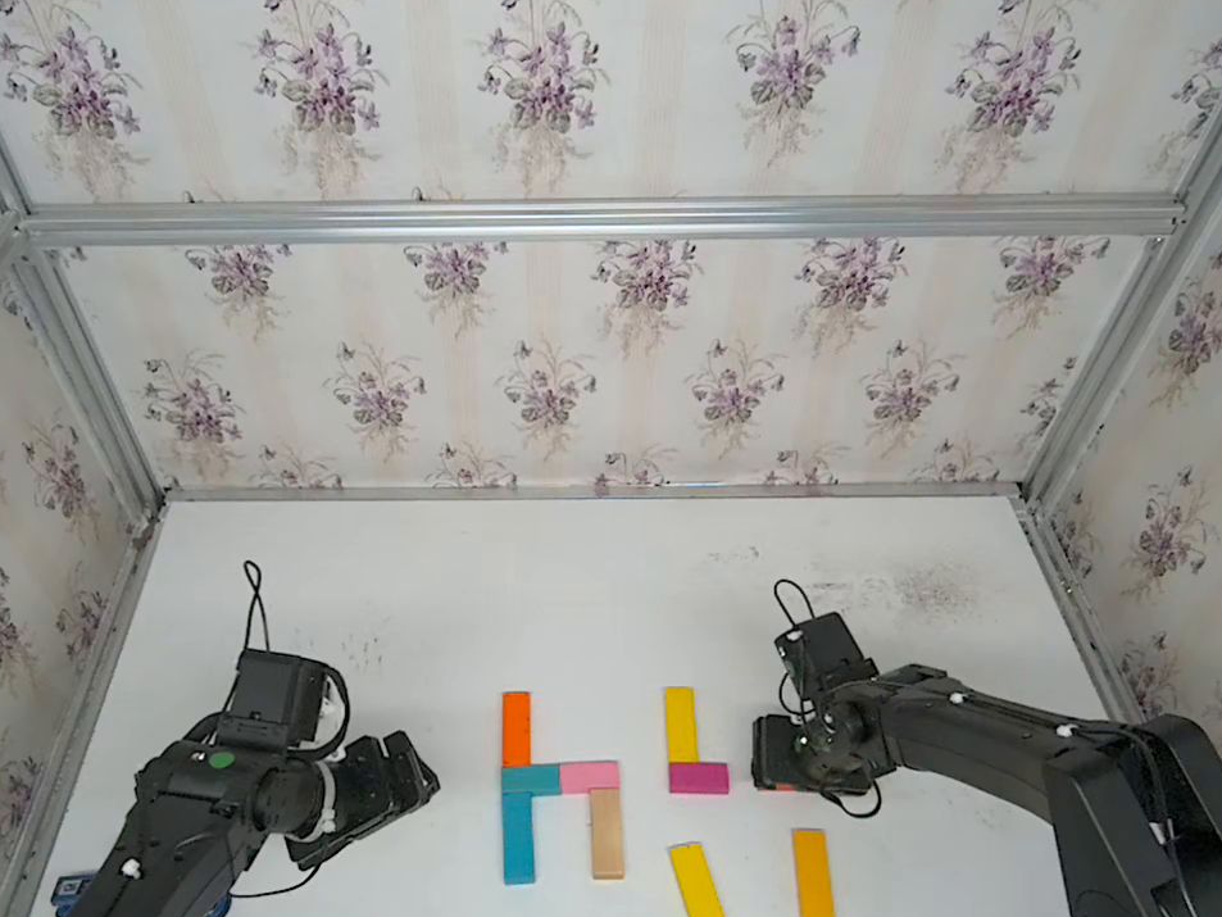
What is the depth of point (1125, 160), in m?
0.952
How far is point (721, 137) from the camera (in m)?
0.934
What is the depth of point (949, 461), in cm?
125.9
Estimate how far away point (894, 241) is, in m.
1.026
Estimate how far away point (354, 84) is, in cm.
88.9
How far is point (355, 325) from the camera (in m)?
1.088
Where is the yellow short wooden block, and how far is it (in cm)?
(682, 711), 101.1 cm
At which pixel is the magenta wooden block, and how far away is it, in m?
(682, 777), 0.966 m
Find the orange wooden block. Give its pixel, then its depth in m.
(517, 706), 1.013 m
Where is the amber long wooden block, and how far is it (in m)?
(817, 890), 0.891 m
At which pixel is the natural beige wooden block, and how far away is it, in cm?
(607, 808), 93.9 cm
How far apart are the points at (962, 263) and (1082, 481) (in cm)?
36.0
